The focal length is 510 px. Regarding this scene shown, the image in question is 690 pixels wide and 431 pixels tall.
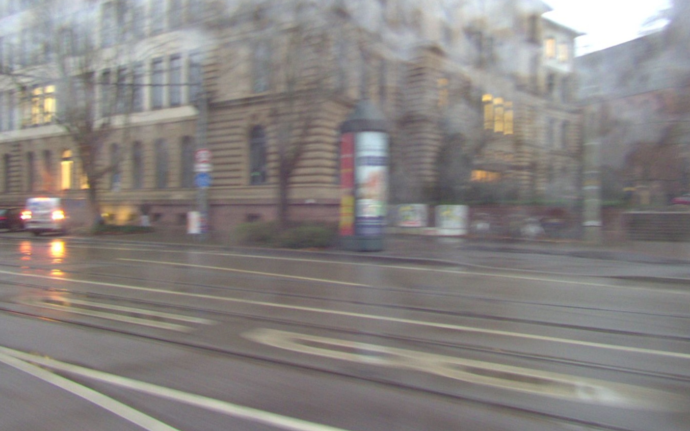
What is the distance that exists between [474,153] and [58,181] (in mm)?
29141

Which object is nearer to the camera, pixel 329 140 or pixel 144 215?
pixel 329 140

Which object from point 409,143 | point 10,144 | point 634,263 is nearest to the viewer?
point 634,263

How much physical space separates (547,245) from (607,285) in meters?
9.96

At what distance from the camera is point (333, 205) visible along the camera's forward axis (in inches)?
997

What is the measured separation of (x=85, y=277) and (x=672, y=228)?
24.2 metres

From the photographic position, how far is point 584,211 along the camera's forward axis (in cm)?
2151

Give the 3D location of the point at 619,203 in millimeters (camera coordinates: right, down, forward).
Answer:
(11273, -512, 20845)

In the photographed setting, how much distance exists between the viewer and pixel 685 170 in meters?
79.3

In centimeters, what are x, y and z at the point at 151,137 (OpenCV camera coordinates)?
(-1189, -469, 3115)

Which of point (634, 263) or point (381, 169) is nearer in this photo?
point (634, 263)

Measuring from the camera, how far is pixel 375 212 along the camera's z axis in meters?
17.2

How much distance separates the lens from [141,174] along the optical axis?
3229 cm

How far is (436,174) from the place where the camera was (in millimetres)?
26283

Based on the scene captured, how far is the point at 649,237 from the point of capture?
75.1 ft

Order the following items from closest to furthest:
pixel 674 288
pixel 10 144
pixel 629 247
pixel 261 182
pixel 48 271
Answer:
pixel 674 288 → pixel 48 271 → pixel 629 247 → pixel 261 182 → pixel 10 144

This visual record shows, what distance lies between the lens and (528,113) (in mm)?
43273

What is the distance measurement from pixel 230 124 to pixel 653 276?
21.5m

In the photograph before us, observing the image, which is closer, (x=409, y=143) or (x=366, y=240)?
(x=366, y=240)

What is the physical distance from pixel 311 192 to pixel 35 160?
991 inches

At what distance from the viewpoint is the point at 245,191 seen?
88.3 ft

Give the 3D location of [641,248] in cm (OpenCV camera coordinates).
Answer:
(1103, 118, 1893)

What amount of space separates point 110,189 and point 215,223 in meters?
10.6
